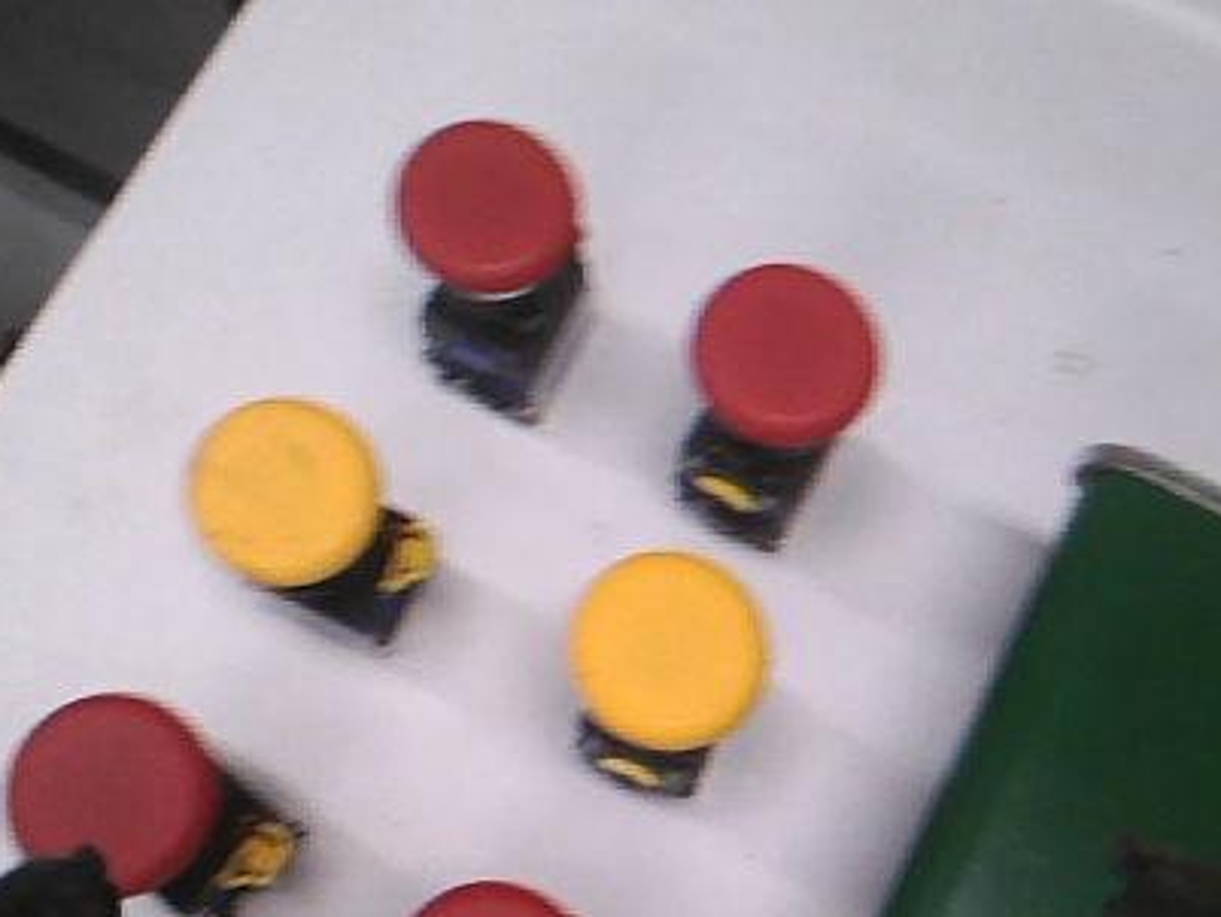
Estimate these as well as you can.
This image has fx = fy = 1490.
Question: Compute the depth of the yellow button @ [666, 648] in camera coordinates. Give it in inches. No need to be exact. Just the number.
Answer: 11

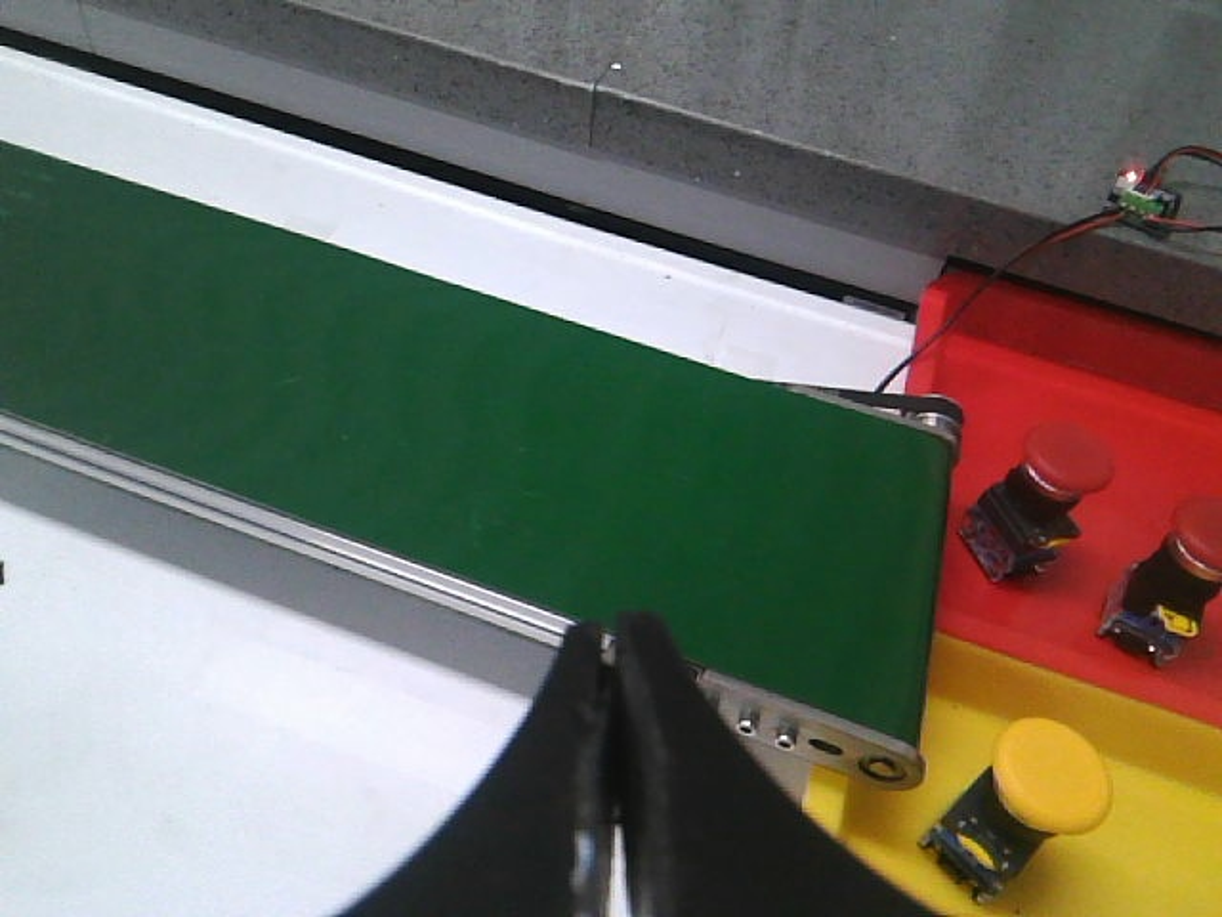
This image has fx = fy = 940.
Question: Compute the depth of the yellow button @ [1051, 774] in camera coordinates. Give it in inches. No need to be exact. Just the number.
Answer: 12

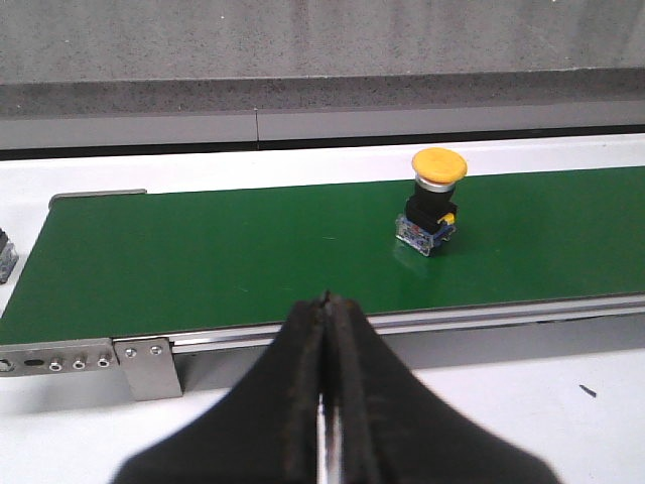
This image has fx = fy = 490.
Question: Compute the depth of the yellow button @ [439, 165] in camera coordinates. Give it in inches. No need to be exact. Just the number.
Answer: 13

